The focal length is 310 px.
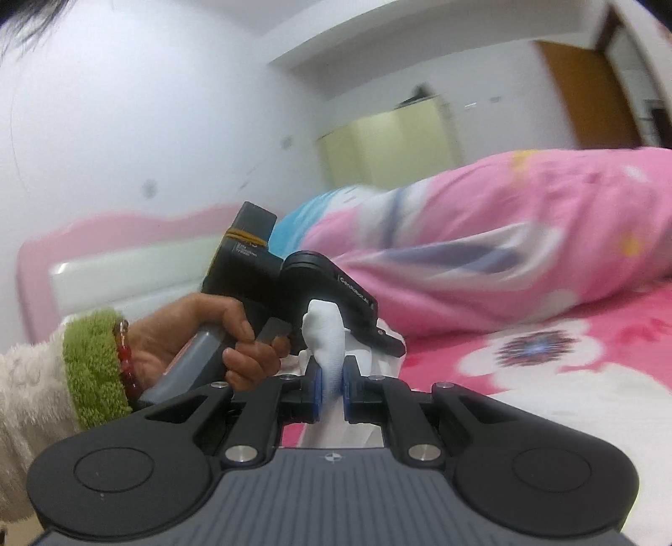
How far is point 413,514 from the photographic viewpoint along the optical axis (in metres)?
0.04

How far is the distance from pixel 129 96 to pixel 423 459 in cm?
178.8

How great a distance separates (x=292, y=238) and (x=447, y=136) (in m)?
1.72

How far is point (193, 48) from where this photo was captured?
4.741 ft

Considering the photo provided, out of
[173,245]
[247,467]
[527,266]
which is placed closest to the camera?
[247,467]

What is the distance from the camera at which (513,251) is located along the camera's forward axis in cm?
47.9

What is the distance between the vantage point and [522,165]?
20.72 inches

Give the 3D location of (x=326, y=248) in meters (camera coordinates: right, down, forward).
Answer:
(-0.012, -0.087, 0.683)

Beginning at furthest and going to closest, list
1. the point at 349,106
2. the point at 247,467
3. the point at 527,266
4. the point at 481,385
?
the point at 349,106 → the point at 527,266 → the point at 481,385 → the point at 247,467

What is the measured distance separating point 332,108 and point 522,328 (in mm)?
2811

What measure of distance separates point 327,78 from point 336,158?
3.505 ft

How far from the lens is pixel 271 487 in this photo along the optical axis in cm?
4.7

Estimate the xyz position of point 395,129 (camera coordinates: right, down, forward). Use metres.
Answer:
(0.473, -1.188, 2.107)

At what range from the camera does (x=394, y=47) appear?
222.3 centimetres

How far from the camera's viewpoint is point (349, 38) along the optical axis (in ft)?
6.65

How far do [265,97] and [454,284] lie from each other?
6.940ft

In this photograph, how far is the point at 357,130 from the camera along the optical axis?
87.82 inches

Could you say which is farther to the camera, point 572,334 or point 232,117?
point 232,117

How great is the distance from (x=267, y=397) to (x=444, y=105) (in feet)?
9.13

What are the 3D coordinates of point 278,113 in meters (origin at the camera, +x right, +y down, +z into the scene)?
(-0.396, -1.298, 2.049)

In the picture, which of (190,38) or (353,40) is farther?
(353,40)

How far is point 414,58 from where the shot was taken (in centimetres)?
218.3
